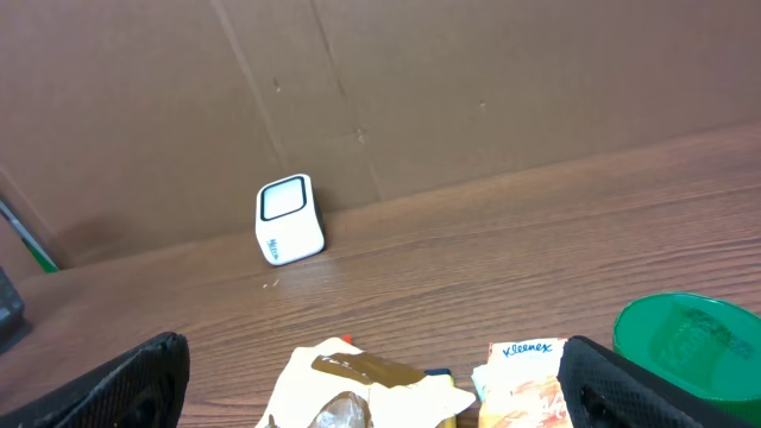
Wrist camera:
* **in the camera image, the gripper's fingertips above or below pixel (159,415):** Above.
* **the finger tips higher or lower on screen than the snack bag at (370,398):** Higher.
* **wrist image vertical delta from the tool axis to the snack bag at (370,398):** 0.142 m down.
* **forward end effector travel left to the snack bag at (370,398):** 0.105 m.
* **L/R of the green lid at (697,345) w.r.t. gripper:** Right.
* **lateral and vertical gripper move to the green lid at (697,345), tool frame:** 0.144 m right, then 0.055 m down.
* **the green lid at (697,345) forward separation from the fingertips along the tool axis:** 0.061 m.
